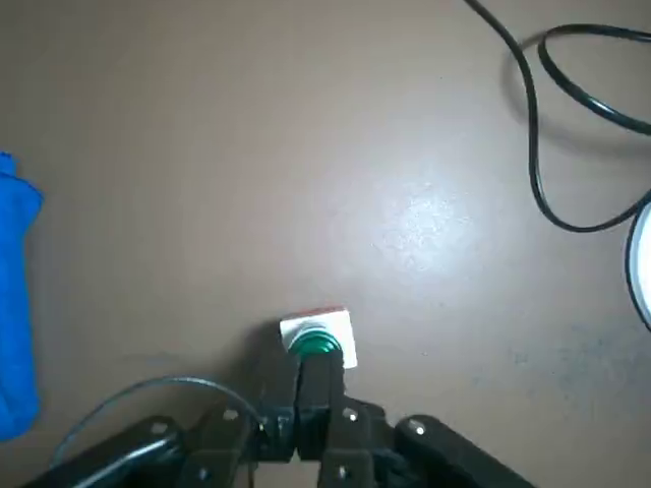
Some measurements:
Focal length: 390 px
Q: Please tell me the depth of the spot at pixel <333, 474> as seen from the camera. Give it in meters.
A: 0.077m.
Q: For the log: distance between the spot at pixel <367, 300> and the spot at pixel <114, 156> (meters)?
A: 0.187m.
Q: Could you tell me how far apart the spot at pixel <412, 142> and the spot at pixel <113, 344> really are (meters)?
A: 0.231m.
